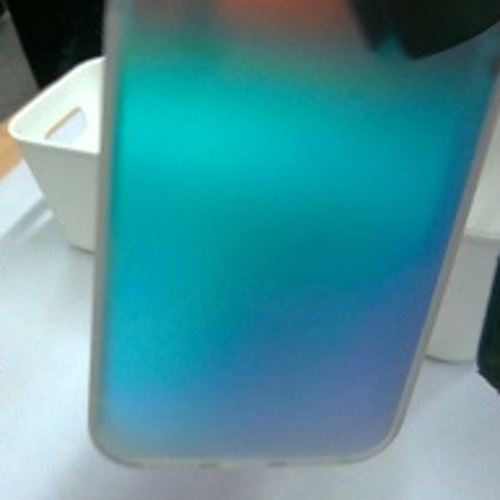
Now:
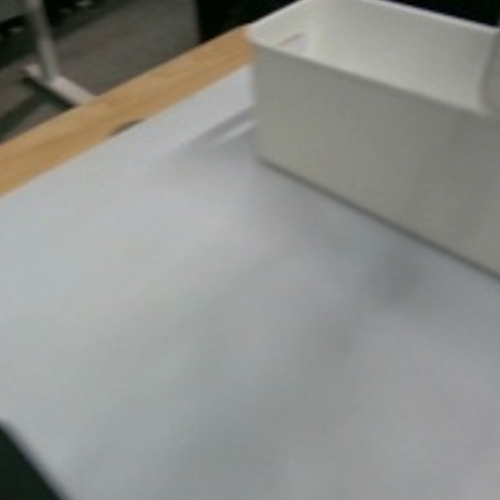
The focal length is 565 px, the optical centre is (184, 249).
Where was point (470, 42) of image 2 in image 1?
hidden
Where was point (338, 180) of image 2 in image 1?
hidden
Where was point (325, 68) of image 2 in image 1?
[89, 156]
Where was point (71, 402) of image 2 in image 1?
out of view
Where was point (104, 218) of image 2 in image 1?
out of view
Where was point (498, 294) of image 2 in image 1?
hidden
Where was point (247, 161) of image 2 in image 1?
[59, 250]
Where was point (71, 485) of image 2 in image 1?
out of view
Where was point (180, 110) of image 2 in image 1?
out of view
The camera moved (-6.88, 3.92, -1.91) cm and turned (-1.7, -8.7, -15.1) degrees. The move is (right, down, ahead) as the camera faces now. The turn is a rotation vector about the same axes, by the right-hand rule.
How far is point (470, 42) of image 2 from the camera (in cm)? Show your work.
In image 1: hidden, so can't triangulate
Estimated depth ≈ 34.0 cm
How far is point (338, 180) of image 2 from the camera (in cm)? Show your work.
In image 1: hidden, so can't triangulate
Estimated depth ≈ 35.9 cm
